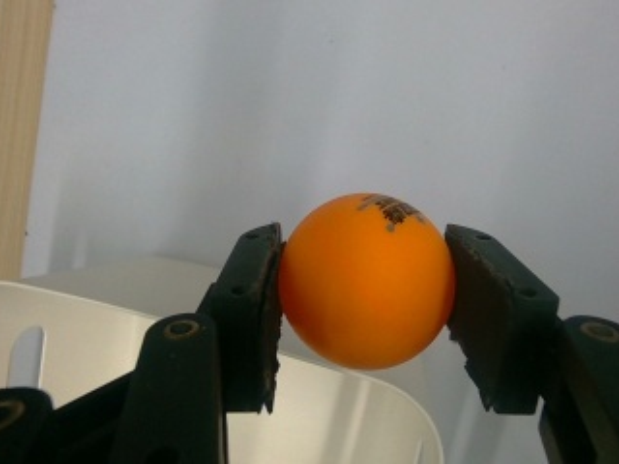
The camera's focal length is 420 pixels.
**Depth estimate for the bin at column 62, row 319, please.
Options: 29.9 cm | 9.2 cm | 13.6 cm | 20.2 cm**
29.9 cm

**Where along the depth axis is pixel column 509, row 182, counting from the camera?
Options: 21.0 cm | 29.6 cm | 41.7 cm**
29.6 cm

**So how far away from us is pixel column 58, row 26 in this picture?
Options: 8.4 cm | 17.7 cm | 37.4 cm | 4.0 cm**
37.4 cm

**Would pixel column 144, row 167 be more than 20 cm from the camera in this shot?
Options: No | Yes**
Yes

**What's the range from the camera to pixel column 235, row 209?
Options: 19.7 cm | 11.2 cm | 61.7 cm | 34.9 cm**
34.9 cm

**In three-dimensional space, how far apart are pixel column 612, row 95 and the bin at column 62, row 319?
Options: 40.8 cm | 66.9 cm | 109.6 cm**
40.8 cm

